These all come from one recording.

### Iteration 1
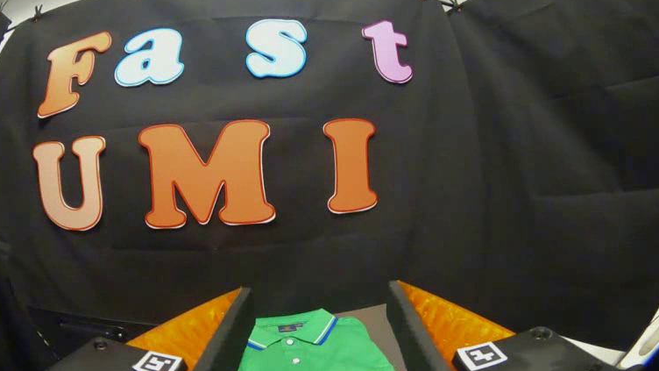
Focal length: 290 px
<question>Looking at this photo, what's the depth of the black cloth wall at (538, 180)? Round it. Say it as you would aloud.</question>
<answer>eighty-seven centimetres</answer>

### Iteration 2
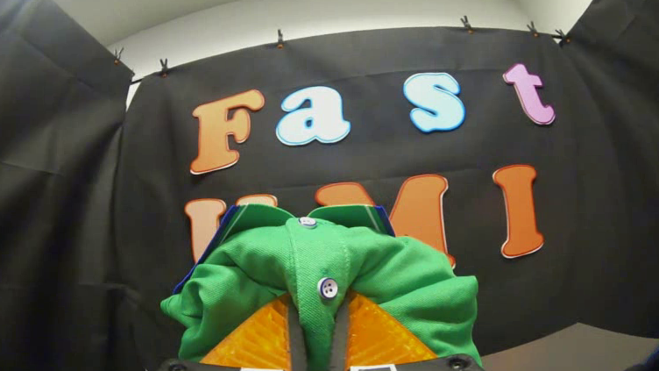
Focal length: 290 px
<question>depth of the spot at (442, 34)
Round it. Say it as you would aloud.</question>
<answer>one hundred two centimetres</answer>

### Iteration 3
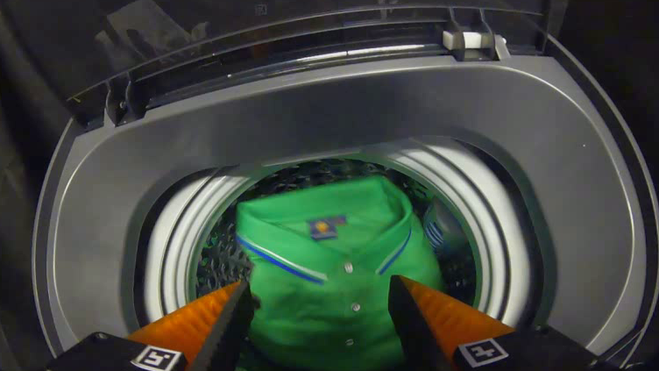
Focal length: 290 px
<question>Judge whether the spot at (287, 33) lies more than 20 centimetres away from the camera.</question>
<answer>no</answer>
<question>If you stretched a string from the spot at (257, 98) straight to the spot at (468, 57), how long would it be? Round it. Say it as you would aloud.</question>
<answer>eleven centimetres</answer>

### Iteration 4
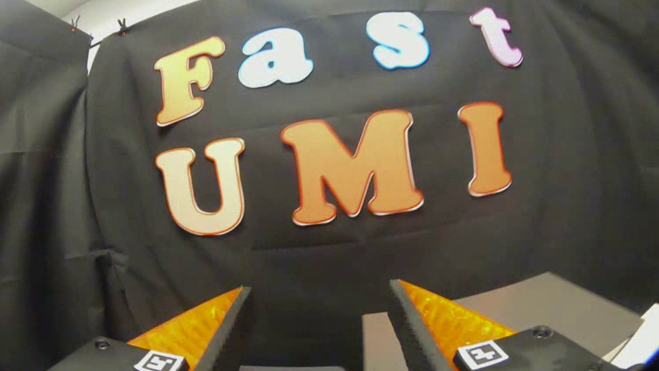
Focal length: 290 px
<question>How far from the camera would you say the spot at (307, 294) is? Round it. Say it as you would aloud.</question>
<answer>eighty centimetres</answer>
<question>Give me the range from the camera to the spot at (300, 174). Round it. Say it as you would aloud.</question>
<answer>eighty centimetres</answer>
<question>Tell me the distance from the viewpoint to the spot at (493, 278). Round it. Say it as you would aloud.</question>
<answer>seventy-six centimetres</answer>
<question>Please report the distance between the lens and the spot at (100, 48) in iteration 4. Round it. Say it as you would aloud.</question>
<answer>eighty-five centimetres</answer>
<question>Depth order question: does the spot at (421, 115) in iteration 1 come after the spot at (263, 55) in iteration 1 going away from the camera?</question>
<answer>yes</answer>
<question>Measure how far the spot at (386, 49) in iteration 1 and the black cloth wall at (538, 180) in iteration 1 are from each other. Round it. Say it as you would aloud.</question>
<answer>eighty-two centimetres</answer>
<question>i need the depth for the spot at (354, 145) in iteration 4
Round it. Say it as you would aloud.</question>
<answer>seventy-nine centimetres</answer>
